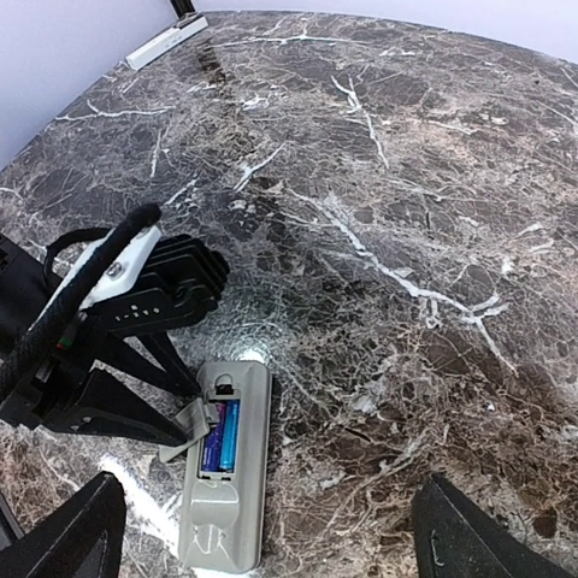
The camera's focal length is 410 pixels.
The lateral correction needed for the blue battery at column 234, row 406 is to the left.
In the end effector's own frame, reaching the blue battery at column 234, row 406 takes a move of 2.2 cm left, 7.9 cm down and 12.4 cm forward.
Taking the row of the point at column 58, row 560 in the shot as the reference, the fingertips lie above it.
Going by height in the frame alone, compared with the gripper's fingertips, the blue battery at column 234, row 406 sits higher.
